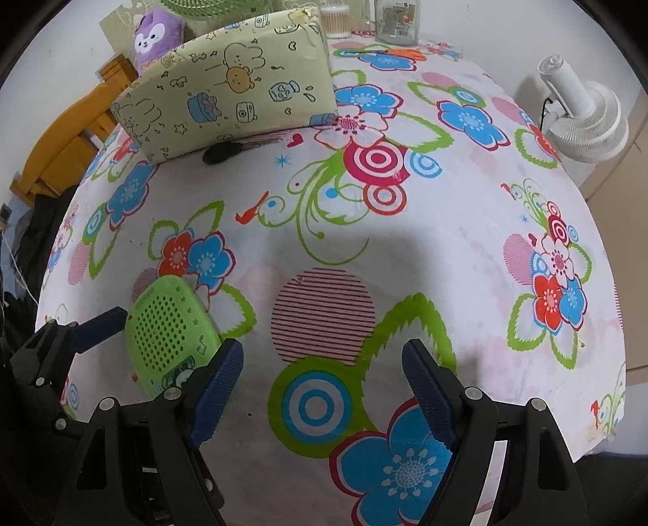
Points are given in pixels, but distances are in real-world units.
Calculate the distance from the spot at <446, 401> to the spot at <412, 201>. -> about 127 mm
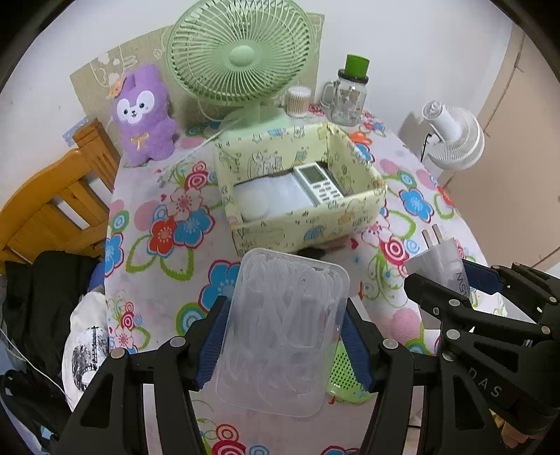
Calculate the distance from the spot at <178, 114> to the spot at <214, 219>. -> about 326 mm
